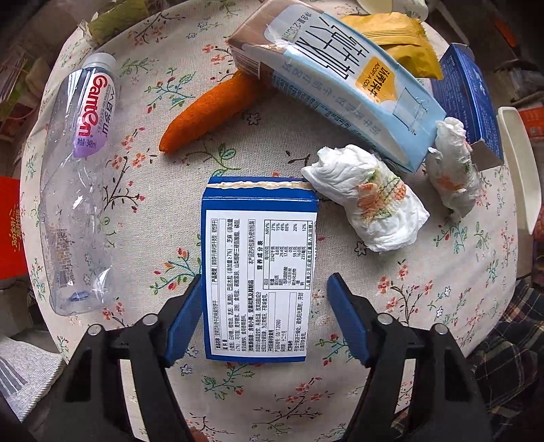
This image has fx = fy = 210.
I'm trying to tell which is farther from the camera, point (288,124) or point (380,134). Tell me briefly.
Looks like point (288,124).
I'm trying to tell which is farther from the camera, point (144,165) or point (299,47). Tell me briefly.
Looks like point (144,165).
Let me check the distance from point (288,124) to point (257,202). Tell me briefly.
Just about 0.057 m.
